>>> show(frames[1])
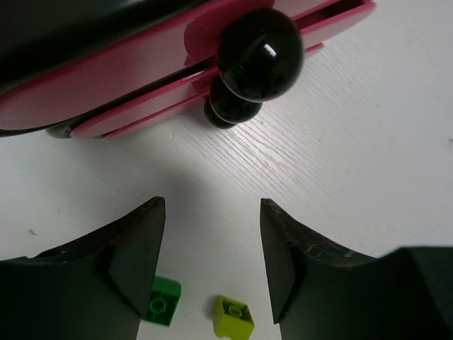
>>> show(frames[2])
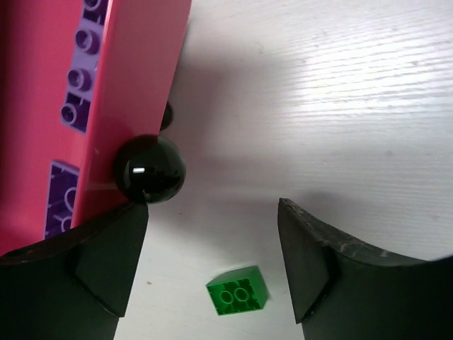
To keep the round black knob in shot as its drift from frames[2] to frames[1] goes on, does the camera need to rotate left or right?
right
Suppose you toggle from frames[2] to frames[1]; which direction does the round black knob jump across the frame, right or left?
right
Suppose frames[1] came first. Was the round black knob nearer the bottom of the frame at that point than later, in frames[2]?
no
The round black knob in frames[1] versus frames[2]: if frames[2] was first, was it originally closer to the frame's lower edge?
yes
